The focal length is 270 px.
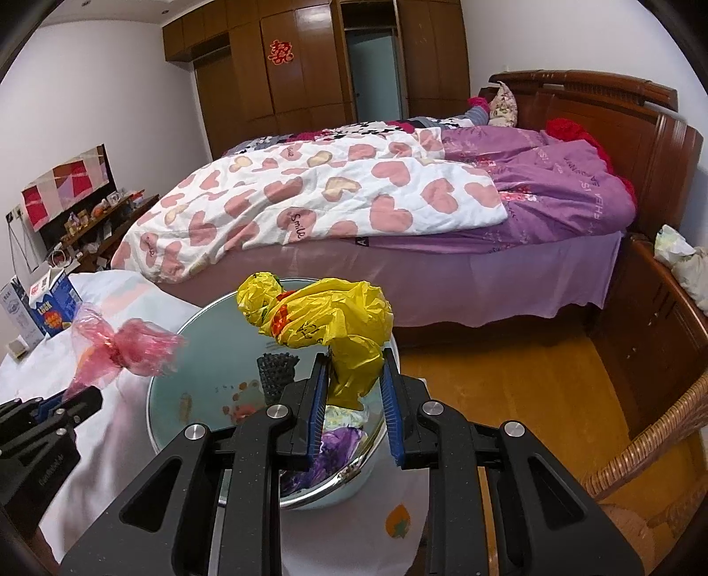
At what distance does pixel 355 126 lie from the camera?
1.73 meters

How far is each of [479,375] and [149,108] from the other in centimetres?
386.2

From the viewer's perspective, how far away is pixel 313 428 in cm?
7.5

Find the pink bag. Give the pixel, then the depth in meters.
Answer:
(119, 346), 0.117 meters

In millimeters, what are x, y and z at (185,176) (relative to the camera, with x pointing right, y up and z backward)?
(-2217, 1543, -2965)

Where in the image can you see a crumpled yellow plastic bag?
[327,319]

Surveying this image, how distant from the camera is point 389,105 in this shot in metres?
3.18

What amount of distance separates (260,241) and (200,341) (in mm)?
475

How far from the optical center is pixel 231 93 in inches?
111.31

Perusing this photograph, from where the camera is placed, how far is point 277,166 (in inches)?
38.23

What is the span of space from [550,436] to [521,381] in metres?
0.23

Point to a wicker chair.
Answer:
[640,452]

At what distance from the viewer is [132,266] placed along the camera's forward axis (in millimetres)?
755

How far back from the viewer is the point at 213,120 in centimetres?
309.2

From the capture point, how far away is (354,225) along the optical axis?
25.88 inches

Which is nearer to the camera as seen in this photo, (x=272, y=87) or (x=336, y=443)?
(x=336, y=443)

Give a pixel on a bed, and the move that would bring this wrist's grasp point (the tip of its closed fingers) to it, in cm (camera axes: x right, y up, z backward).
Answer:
[354,199], offset (0.9, 27.5, -56.0)

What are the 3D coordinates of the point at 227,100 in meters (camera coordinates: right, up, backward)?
(-1.744, 2.690, -2.895)

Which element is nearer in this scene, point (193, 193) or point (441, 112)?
point (193, 193)

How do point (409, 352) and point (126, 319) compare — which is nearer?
point (126, 319)

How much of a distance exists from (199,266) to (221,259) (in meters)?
0.08
